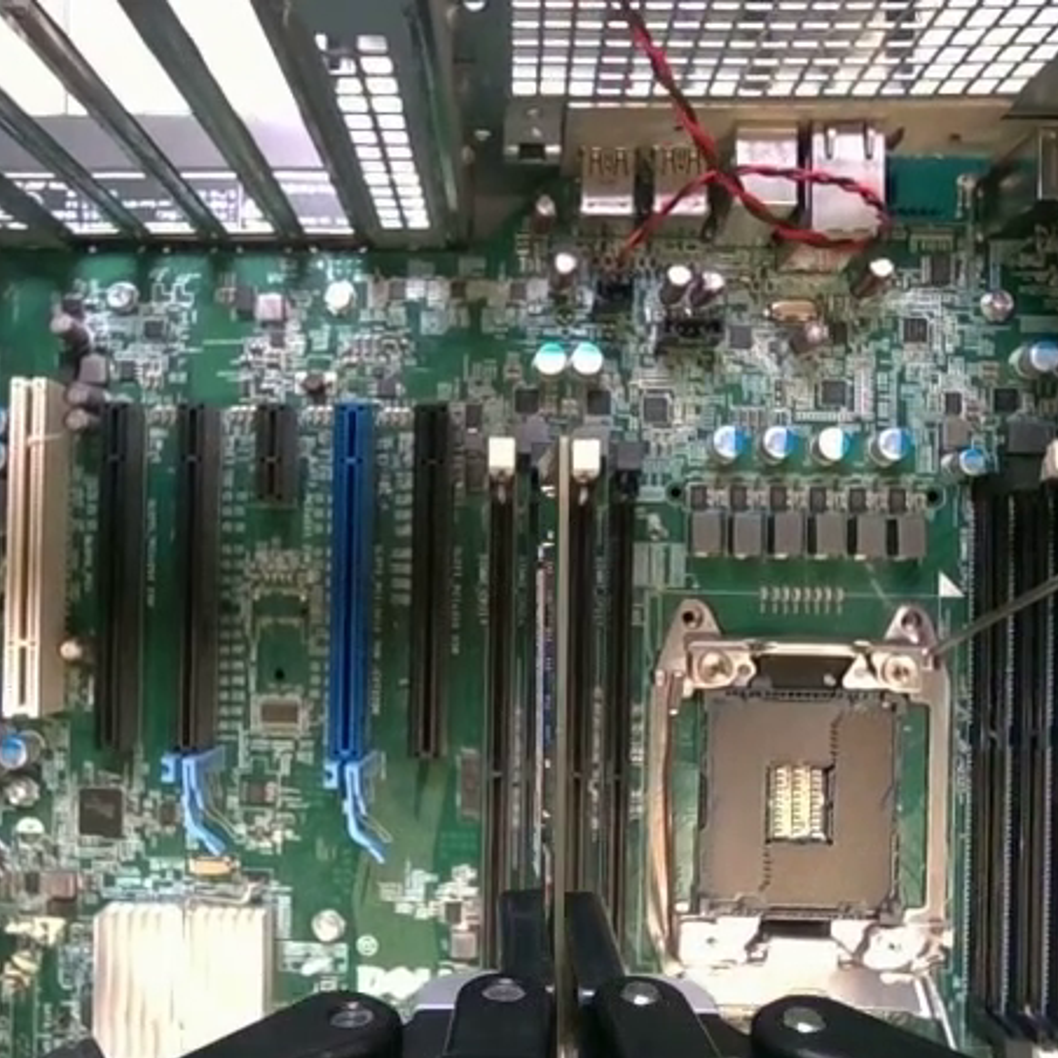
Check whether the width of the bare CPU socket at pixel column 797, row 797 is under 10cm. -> Yes.
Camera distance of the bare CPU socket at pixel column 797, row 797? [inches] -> 9
